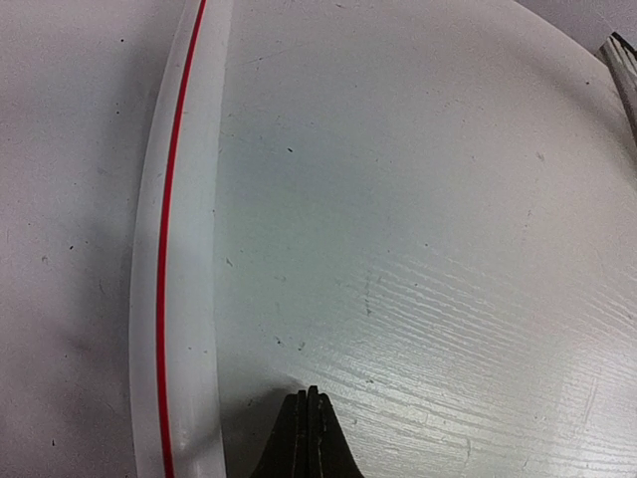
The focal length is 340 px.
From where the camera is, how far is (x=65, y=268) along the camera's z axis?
10.1cm

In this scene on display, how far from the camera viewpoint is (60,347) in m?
0.09

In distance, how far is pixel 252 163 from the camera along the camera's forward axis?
12.6 centimetres

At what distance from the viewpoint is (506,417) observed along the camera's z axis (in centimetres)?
10.3

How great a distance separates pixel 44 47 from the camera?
140mm

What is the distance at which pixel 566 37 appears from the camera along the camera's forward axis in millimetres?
241

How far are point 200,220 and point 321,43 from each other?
0.12 metres

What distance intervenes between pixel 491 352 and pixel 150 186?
0.466 ft

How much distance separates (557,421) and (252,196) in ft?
0.53

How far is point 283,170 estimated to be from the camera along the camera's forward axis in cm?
12.7

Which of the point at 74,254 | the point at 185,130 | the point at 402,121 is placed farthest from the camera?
the point at 402,121

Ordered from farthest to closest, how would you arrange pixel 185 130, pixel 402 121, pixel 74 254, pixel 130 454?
pixel 402 121, pixel 185 130, pixel 74 254, pixel 130 454

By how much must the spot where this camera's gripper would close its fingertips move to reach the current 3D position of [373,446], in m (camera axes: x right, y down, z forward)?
(0.021, 0.018, 0.001)

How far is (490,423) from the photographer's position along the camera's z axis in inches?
3.98

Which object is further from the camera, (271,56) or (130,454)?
(271,56)

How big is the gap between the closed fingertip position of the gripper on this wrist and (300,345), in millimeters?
20

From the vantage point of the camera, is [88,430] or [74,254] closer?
[88,430]

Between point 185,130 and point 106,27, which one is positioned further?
point 106,27

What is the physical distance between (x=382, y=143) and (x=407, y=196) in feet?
0.09

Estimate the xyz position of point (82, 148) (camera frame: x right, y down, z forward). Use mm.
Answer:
(-97, -36, 119)

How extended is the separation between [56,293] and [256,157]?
0.302 ft

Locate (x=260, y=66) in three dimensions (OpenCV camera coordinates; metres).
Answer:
(-0.024, -0.079, 0.147)

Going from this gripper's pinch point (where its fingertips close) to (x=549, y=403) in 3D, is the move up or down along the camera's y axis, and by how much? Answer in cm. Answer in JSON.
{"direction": "down", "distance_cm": 2.1}

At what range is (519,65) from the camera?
0.19 m

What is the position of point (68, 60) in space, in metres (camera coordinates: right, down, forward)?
(-0.133, -0.095, 0.137)

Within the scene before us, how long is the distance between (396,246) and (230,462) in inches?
3.69

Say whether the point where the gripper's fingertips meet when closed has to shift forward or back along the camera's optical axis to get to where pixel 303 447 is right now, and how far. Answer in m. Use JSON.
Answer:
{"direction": "back", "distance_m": 0.020}
